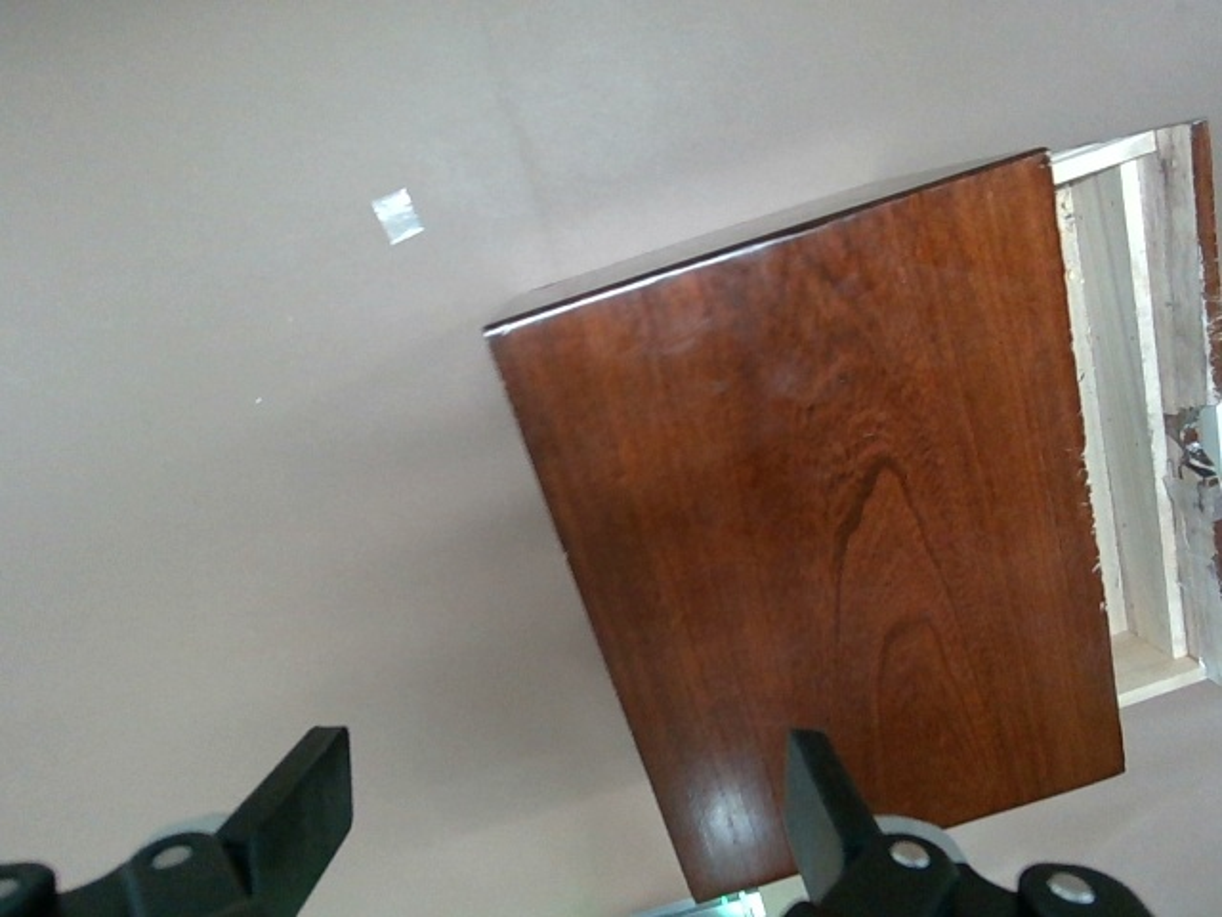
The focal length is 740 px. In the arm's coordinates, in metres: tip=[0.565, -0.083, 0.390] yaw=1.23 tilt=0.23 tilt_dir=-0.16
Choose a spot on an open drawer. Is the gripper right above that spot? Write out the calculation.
Open drawer: at (1144, 381)
Going straight down, the gripper lands at: (575, 478)
Offset right in the image ≈ 0.309 m
Offset up in the image ≈ 0.026 m
Image right, in the arm's axes = (cos(yaw), sin(yaw)) = (cos(1.23), sin(1.23)) = (0.334, 0.942)
Image up, in the arm's axes = (-sin(yaw), cos(yaw)) = (-0.942, 0.334)
Move = offset right × image right + offset up × image up = 0.309 × (0.334, 0.942) + 0.026 × (-0.942, 0.334) = (0.079, 0.300) m
New position = tip + move = (0.565, -0.083) + (0.079, 0.300) = (0.644, 0.217) m
Distance to move = √(0.079² + 0.300²) = 0.310 m
Lined up (within 0.02 m)? 0.310 ≥ 0.02, so no
